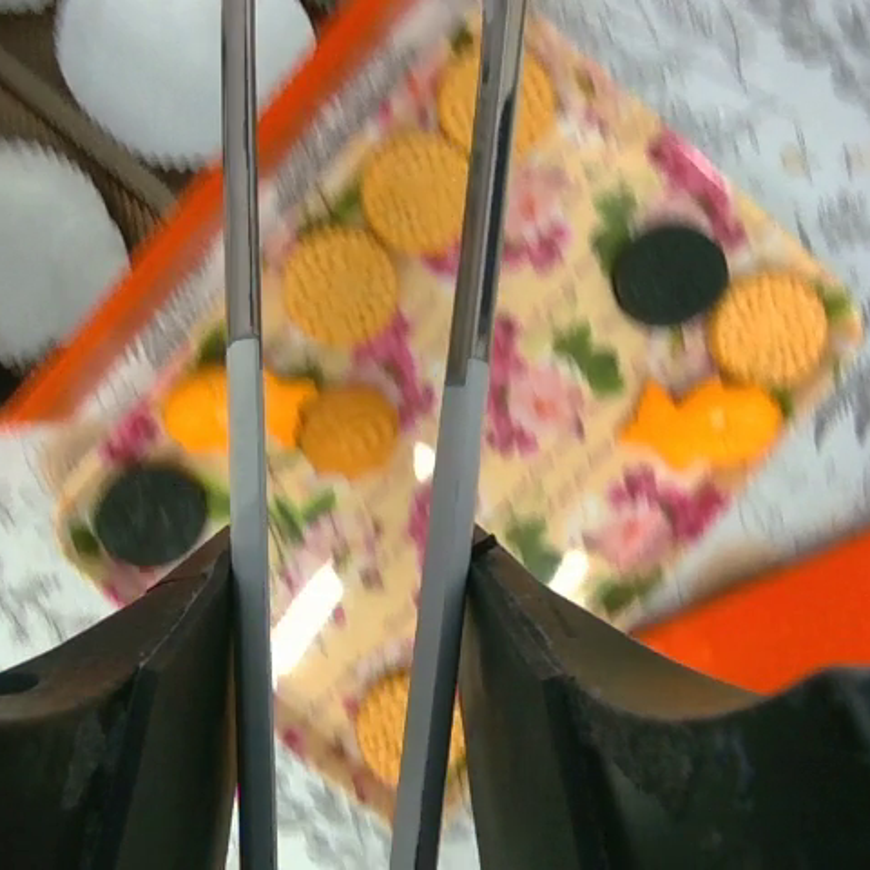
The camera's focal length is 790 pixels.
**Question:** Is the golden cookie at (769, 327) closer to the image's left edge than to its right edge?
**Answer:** no

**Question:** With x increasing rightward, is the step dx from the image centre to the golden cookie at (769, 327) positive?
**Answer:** yes

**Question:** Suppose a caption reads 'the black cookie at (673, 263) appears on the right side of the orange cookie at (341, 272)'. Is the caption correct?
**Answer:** yes

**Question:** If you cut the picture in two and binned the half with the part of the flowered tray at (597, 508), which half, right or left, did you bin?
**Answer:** right

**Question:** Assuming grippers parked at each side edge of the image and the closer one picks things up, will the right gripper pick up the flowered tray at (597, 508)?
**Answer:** yes

